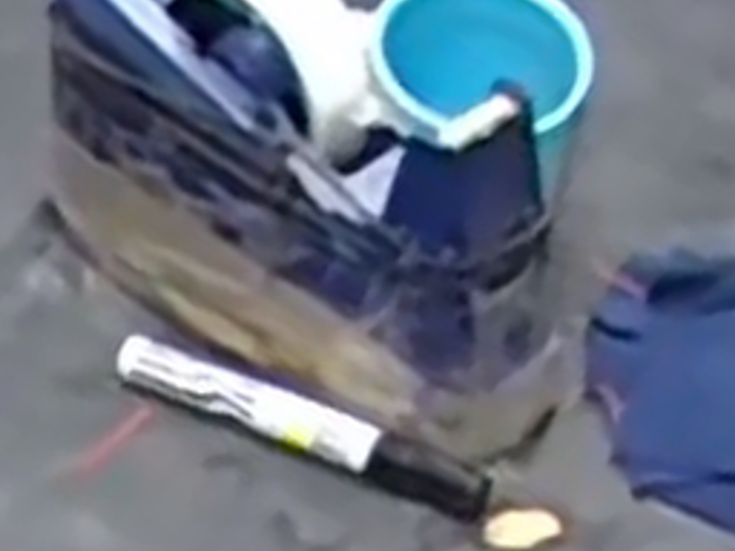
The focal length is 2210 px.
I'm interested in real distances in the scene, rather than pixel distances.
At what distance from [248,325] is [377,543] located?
0.094m

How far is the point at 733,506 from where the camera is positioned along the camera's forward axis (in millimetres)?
708

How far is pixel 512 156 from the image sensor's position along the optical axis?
2.241 ft

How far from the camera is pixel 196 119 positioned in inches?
28.78

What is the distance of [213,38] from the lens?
2.392 ft

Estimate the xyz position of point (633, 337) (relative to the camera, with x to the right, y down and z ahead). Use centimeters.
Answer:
(9.0, 2.1, 75.9)

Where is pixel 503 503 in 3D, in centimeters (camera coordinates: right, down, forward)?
(4.3, 7.3, 70.6)

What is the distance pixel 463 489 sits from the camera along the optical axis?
0.702 m

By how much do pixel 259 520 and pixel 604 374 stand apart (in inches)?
5.24

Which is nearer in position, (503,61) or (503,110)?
(503,110)

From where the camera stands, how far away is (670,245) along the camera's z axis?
2.691 feet

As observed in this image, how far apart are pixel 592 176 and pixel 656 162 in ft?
0.096

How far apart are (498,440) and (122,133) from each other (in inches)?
6.52

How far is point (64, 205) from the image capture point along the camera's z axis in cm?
79.6

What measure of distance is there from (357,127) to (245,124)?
0.119 feet

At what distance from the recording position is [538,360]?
2.400 ft

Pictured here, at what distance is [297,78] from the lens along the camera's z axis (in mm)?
717

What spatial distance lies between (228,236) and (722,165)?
224mm

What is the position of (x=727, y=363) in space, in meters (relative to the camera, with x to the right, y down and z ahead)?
(0.121, 0.030, 0.751)
